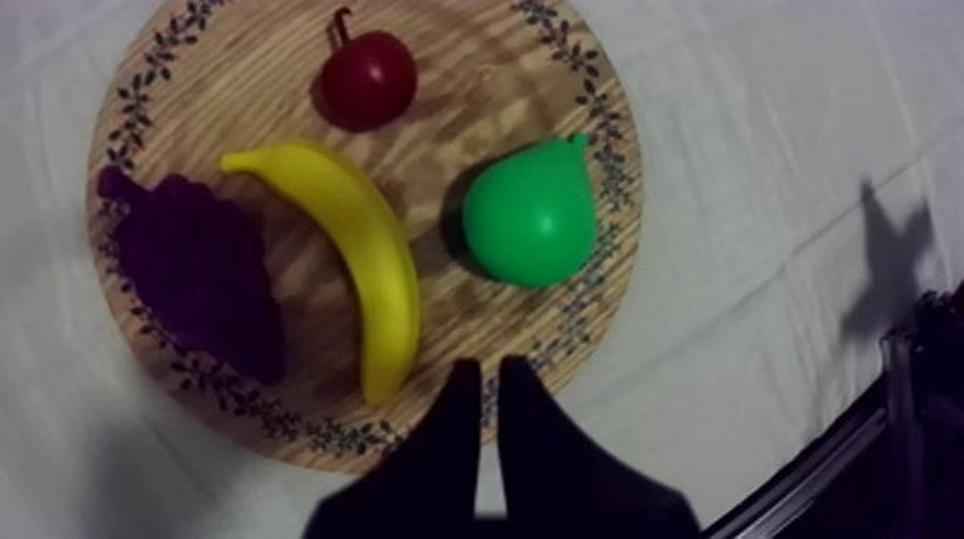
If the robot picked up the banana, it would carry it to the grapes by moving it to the left in the frame.
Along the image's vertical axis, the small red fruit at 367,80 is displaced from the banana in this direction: up.
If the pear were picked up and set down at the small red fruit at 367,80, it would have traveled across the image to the left.
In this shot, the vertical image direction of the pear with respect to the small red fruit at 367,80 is down.
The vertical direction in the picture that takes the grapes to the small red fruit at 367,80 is up.
